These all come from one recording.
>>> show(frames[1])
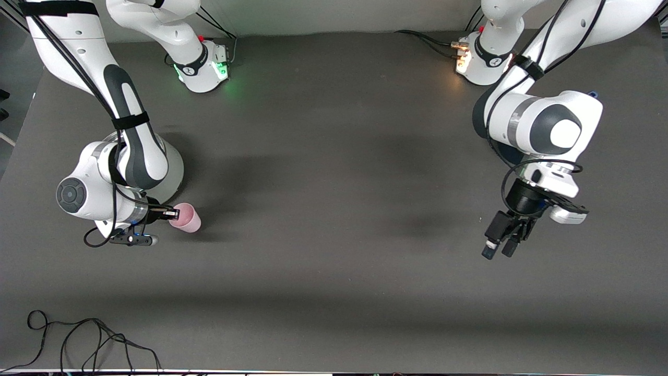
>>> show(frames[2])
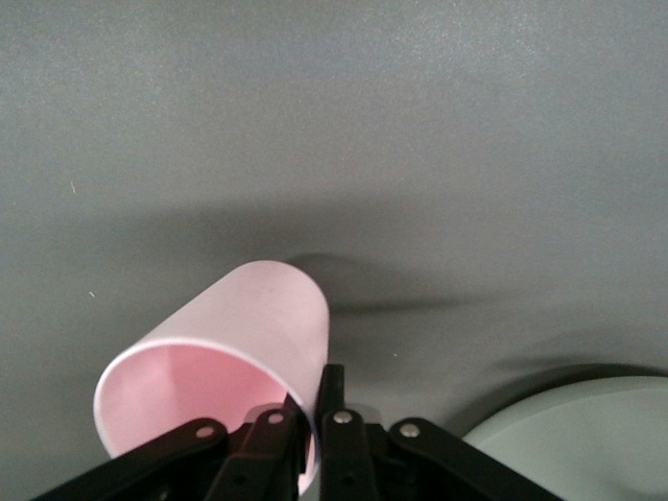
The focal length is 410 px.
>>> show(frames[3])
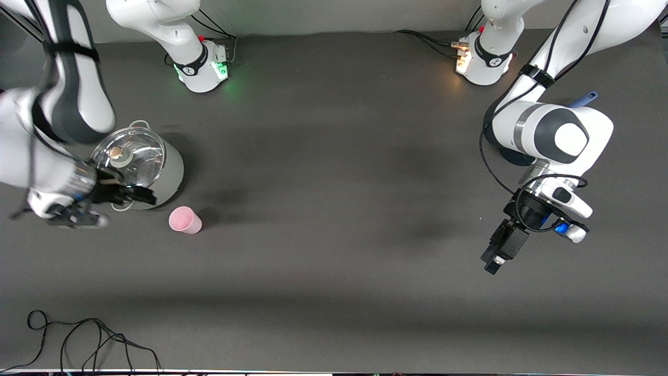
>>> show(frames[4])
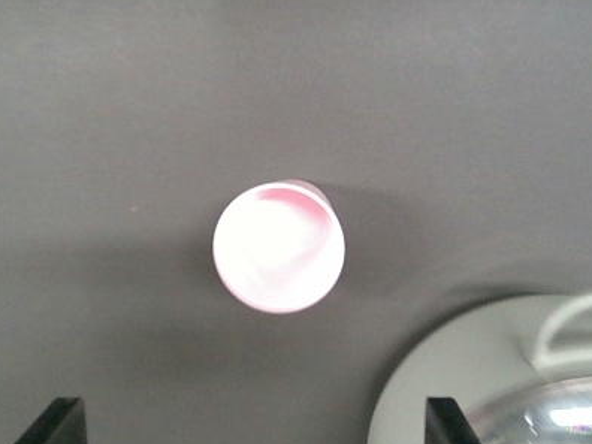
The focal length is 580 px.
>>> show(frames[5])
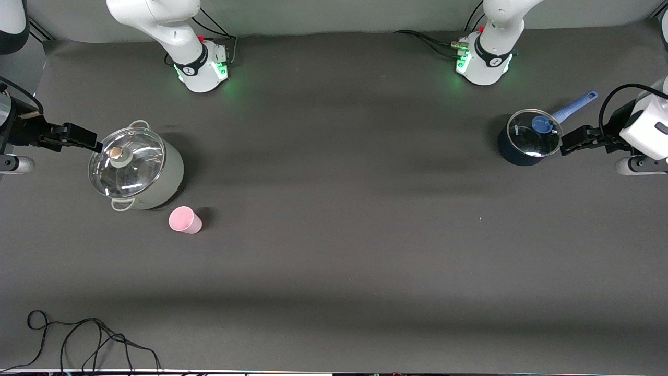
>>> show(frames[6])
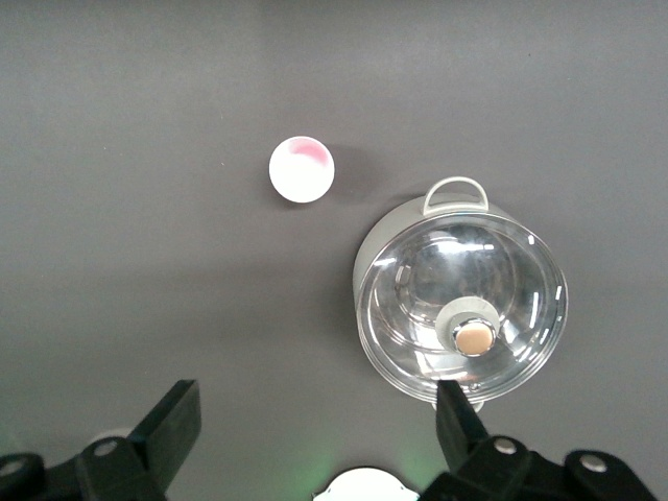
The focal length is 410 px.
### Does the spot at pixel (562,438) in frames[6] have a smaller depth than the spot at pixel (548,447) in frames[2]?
no

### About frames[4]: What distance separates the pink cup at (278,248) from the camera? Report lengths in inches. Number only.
15.5

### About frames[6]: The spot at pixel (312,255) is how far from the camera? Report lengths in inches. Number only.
23.2

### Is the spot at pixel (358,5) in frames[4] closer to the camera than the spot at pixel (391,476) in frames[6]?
yes

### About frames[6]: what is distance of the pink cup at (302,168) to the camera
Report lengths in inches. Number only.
20.6

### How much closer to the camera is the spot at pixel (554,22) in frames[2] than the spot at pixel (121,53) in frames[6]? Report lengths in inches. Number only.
13.5

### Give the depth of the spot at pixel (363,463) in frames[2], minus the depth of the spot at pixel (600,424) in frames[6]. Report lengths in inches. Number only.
-22.0

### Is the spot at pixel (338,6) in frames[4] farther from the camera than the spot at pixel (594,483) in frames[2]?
yes

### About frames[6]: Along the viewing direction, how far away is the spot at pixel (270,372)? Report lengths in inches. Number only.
25.4

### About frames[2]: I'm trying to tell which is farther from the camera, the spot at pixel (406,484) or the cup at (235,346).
cup at (235,346)

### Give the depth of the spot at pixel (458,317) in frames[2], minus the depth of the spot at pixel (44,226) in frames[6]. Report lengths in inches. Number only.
-14.5

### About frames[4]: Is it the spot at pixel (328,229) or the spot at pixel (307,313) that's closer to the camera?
spot at pixel (328,229)

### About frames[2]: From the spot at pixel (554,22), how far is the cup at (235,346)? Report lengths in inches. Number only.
7.5

